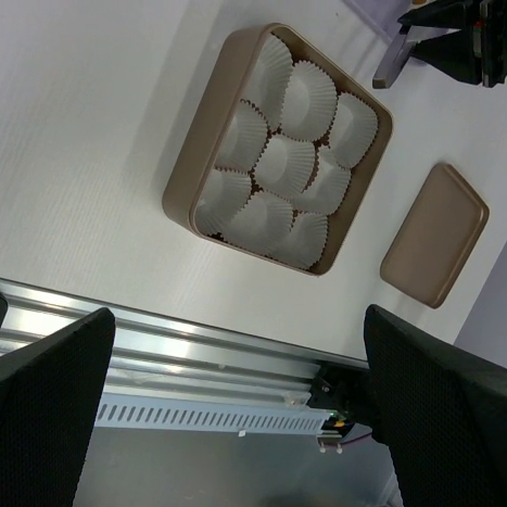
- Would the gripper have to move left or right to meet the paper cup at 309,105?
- Right
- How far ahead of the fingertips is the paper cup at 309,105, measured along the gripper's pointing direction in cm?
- 30.5 centimeters
